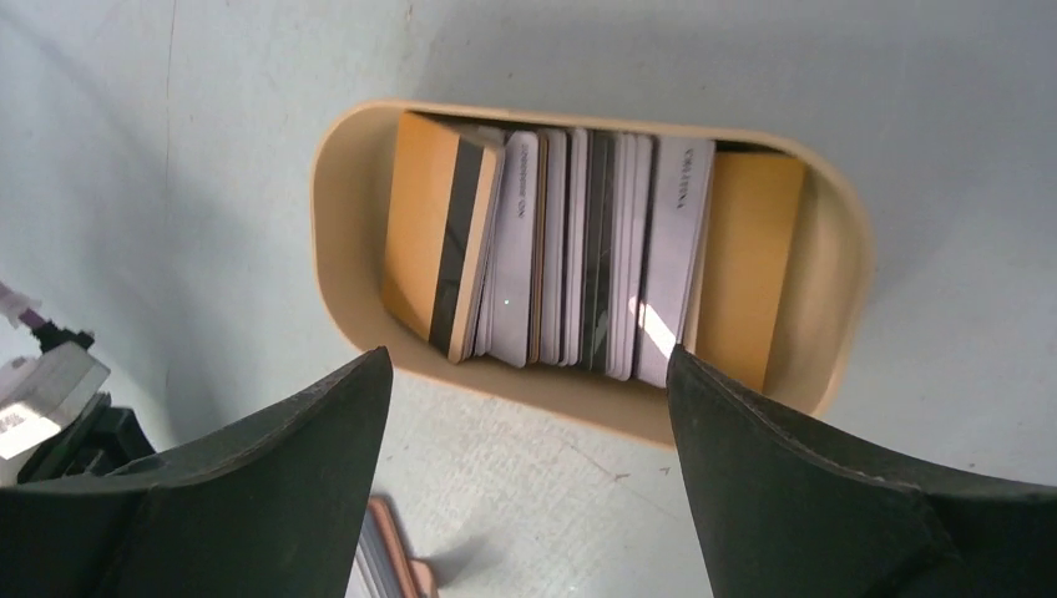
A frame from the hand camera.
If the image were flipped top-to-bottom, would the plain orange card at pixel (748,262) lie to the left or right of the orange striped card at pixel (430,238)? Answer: Right
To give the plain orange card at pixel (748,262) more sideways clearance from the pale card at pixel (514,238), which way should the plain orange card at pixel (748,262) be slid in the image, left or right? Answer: Right
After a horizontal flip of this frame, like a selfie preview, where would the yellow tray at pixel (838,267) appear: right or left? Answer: Left
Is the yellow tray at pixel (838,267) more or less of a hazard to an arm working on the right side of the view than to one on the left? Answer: More
